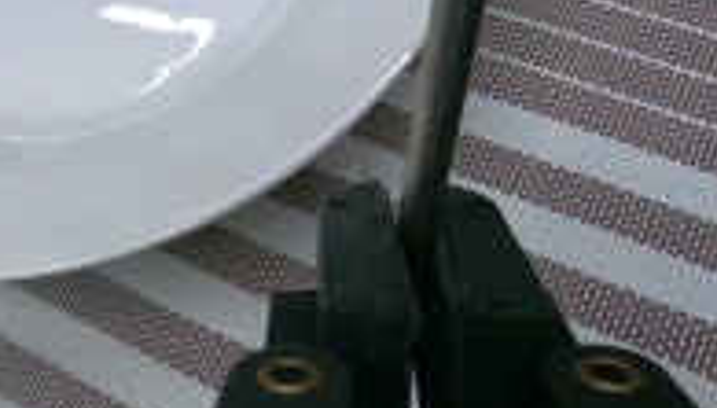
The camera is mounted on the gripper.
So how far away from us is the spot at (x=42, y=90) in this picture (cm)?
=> 20.1 cm
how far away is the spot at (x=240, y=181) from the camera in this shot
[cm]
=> 15.4 cm
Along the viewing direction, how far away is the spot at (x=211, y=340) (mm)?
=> 178 mm
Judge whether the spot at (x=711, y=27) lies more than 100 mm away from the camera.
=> yes
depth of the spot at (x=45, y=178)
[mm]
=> 167 mm
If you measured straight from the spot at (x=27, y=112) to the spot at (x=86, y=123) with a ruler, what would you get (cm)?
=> 1.7 cm
